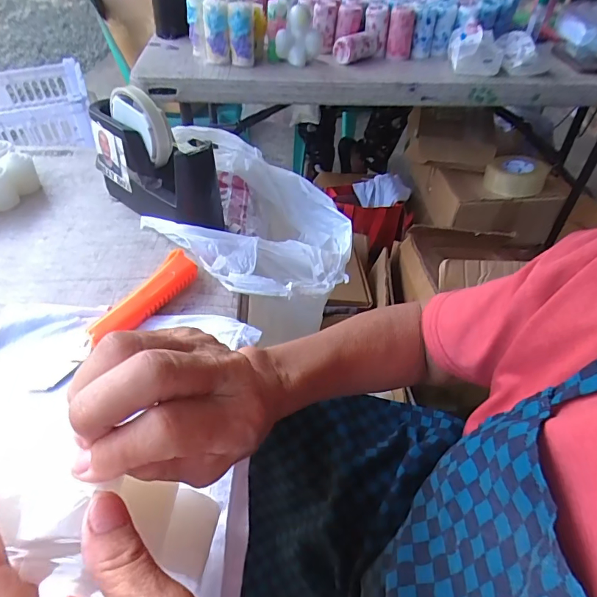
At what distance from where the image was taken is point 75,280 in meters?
0.43

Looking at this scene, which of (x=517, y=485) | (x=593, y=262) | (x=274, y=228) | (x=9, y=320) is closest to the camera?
(x=517, y=485)

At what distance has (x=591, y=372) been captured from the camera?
0.733 ft

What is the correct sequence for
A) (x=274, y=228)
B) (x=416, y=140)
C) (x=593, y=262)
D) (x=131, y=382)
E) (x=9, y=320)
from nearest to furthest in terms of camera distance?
(x=131, y=382)
(x=593, y=262)
(x=9, y=320)
(x=274, y=228)
(x=416, y=140)

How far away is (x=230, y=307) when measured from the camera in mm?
416

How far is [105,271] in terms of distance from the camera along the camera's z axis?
0.45 metres

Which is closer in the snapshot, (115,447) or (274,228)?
(115,447)

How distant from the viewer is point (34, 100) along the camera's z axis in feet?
3.44

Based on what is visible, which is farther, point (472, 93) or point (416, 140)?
point (416, 140)

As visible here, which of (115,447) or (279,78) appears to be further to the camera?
(279,78)

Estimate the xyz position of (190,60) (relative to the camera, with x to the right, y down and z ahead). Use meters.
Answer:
(-0.250, -0.552, 0.993)

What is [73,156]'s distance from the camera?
63.8cm

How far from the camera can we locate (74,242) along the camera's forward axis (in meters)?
0.48

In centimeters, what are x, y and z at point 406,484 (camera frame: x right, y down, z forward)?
(10.7, 18.4, 42.4)

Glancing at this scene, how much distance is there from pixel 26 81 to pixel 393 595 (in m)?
1.26

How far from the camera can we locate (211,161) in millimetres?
447

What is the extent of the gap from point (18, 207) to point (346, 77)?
0.67 m

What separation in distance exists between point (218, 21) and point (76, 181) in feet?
1.97

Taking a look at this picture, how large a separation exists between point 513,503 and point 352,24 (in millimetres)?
1004

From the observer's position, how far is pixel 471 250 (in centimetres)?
110.6

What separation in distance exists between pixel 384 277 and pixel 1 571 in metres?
0.96

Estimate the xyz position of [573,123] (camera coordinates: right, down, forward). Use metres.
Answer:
(1.145, -0.726, 1.779)

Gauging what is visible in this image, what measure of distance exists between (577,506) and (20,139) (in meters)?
0.98
